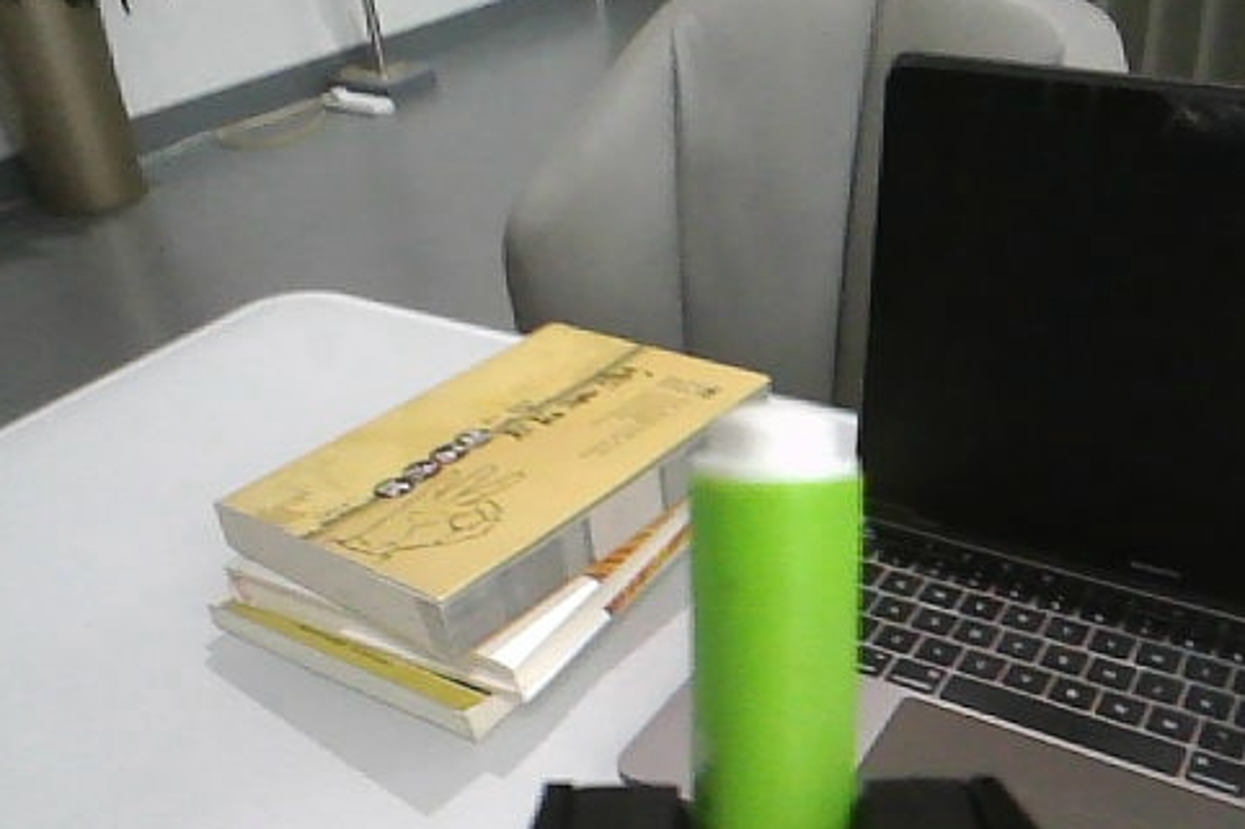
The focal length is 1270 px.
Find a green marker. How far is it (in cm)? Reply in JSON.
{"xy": [773, 481], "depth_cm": 9.7}
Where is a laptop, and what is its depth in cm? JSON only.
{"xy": [1220, 429], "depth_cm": 53.0}
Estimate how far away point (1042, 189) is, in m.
0.527
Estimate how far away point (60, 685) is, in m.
0.551
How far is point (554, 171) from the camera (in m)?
0.964
